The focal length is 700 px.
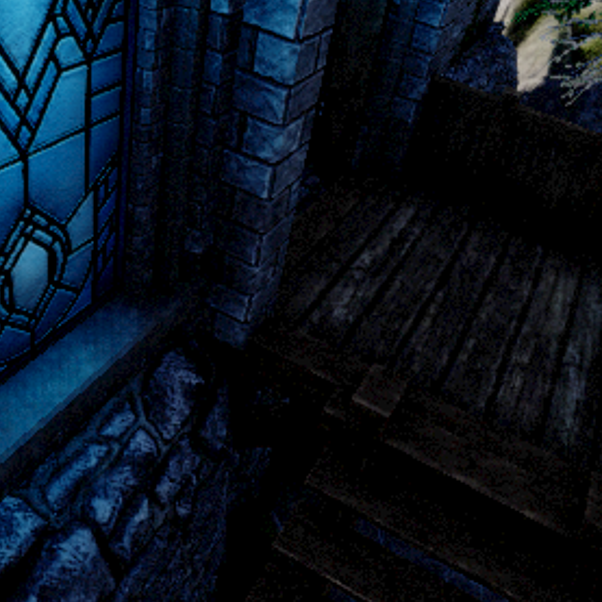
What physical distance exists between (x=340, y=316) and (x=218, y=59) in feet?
7.68

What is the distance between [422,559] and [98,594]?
683cm

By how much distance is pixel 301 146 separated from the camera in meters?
4.06

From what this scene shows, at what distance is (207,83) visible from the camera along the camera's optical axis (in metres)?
3.57

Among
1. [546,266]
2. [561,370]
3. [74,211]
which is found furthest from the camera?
[546,266]

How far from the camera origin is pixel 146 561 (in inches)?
171

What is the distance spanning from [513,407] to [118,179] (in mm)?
3052

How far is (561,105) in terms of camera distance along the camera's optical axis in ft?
38.8

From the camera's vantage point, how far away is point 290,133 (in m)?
3.82

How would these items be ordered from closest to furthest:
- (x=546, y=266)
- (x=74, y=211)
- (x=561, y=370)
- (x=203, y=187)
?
(x=74, y=211), (x=203, y=187), (x=561, y=370), (x=546, y=266)

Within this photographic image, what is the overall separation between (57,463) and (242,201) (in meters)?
1.74

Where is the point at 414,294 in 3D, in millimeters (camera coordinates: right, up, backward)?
(921, 85, -5589)

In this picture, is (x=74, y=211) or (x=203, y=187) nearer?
(x=74, y=211)

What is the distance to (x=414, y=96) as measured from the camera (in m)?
6.37

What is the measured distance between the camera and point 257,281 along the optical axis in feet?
14.6

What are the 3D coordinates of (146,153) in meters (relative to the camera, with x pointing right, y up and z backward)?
(-0.76, 0.75, -3.42)

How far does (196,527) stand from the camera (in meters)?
5.06

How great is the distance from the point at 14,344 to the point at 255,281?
60.0 inches

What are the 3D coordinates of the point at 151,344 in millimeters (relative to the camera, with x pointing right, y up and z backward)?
(-842, -216, -4094)

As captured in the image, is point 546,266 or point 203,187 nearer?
point 203,187

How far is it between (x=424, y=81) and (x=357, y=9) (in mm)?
985

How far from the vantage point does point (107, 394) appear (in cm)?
428
